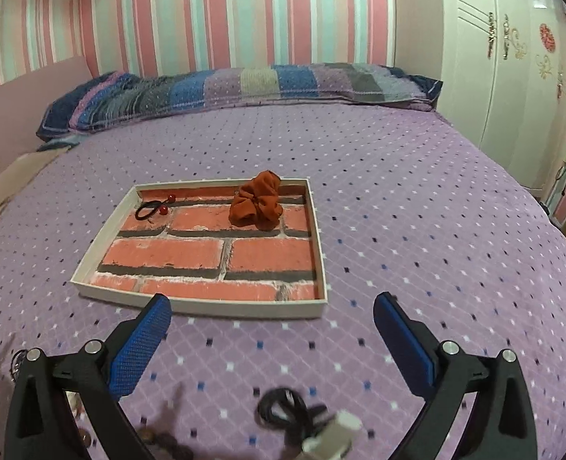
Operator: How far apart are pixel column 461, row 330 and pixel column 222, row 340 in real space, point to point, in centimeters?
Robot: Approx. 27.5 cm
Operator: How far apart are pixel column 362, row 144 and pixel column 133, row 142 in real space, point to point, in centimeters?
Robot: Approx. 75.1 cm
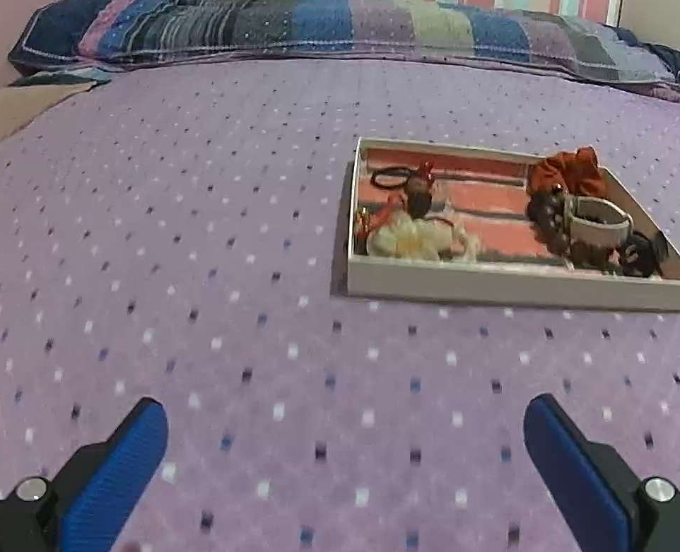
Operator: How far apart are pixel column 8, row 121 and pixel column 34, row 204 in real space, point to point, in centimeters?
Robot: Approx. 49.7 cm
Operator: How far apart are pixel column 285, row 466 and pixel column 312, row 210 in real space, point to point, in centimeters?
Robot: Approx. 27.0 cm
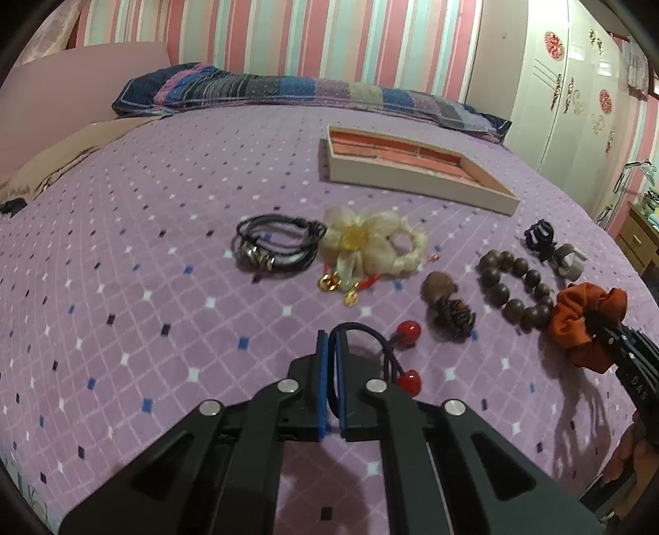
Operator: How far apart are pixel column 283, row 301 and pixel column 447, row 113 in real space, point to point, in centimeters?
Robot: Approx. 140.8 cm
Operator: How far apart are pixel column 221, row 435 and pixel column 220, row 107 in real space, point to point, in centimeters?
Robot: Approx. 124.3 cm
